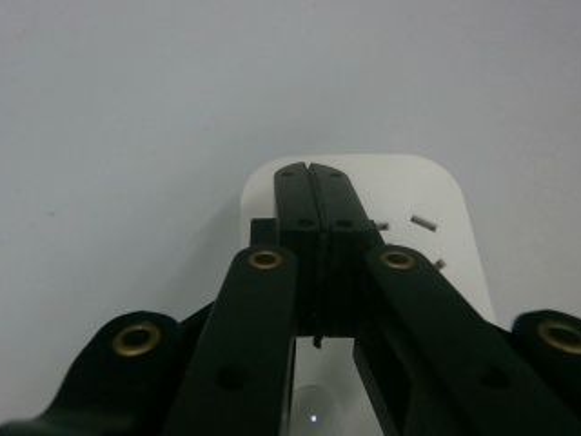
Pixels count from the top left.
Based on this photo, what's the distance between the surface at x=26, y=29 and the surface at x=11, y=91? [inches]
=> About 1.5 inches
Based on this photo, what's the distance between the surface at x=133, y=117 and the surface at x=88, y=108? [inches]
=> About 0.8 inches
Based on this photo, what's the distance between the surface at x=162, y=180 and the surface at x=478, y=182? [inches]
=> About 4.9 inches
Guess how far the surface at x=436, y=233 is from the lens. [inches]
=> About 4.6 inches
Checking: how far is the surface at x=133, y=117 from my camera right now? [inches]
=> About 6.5 inches
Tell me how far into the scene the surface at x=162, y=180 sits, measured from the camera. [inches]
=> About 6.0 inches
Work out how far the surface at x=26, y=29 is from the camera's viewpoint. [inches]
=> About 7.2 inches
